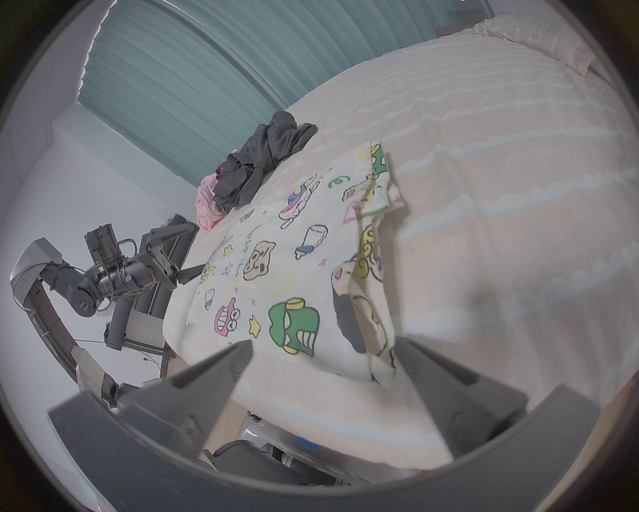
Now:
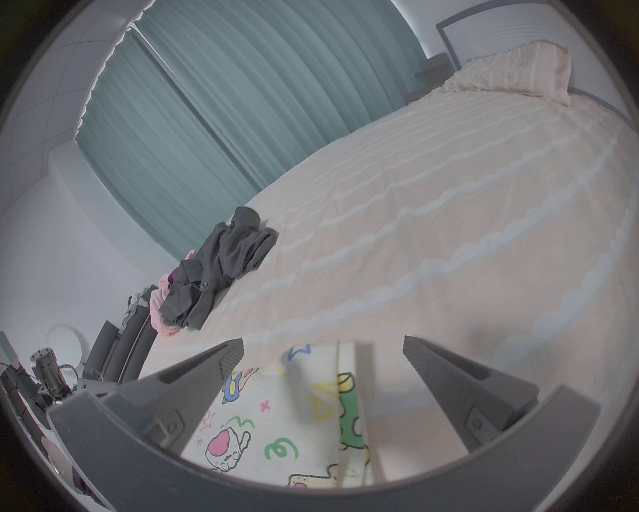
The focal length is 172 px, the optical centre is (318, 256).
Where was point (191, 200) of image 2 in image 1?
[210, 127]
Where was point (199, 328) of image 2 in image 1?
[249, 202]
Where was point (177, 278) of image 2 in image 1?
[225, 169]
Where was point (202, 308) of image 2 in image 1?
[254, 182]
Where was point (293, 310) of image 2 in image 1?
[340, 153]
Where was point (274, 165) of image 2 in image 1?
[296, 87]
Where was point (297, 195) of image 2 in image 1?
[329, 104]
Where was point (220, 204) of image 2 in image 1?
[240, 129]
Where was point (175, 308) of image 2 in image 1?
[229, 186]
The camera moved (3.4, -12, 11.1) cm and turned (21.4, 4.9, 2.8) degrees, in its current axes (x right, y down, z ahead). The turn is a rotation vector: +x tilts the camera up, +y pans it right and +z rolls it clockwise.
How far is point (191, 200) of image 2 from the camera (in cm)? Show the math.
Match in image 1: (210, 127)
Lens distortion: too large to triangulate
Depth by eye: about 139.8 cm
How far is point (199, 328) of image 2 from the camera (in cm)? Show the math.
Match in image 1: (249, 202)
Lens distortion: too large to triangulate
Depth by eye: about 29.0 cm
